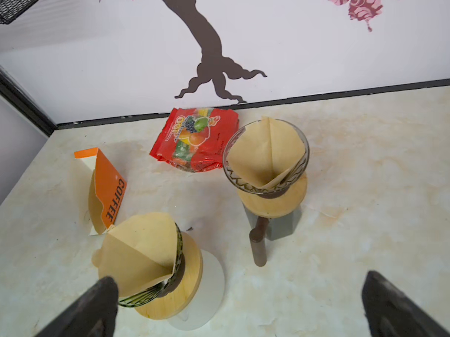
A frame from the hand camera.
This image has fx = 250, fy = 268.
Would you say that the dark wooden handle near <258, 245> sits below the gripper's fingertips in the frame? No.
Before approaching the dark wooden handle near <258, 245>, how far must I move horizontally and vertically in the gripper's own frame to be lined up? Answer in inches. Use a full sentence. It's 1.2 inches right and 6.7 inches down in the gripper's frame.
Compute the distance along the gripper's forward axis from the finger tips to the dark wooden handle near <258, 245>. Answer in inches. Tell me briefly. 6.9 inches along the approach axis.
